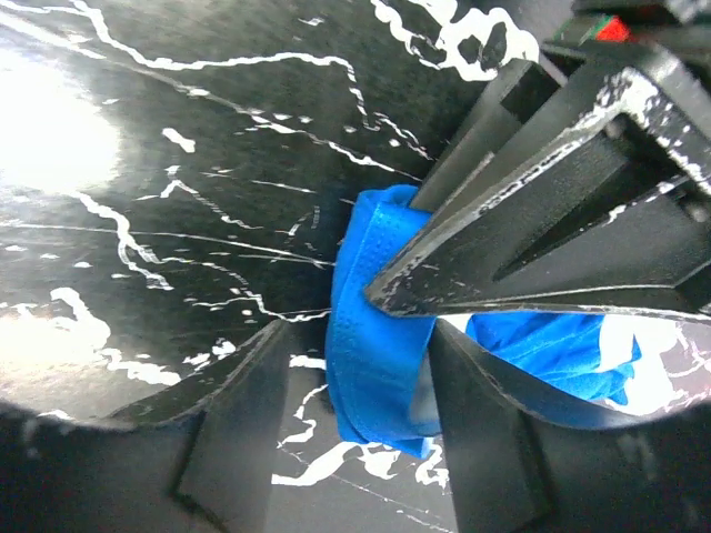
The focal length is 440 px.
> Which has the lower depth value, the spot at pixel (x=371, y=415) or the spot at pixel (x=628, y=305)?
the spot at pixel (x=628, y=305)
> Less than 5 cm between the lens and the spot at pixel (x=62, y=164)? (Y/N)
N
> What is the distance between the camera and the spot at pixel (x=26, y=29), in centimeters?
10.2 cm
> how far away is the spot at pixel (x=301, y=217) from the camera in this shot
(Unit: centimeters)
14.3 cm
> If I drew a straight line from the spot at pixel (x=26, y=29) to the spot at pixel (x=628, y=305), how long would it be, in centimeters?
16.2 cm
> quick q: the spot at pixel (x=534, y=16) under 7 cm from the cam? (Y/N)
N
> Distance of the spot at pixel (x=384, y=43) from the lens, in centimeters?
13.7 cm
